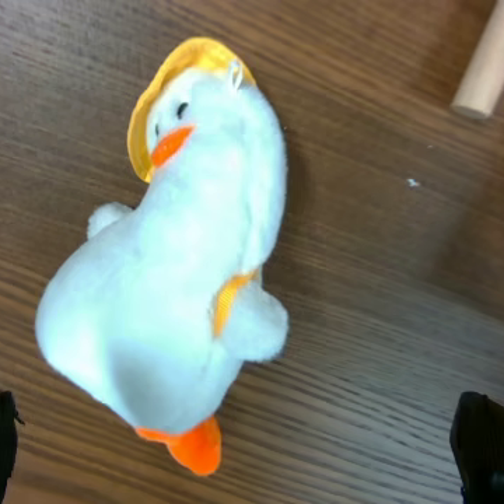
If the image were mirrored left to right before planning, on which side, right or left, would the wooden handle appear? left
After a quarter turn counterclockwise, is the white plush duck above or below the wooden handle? below
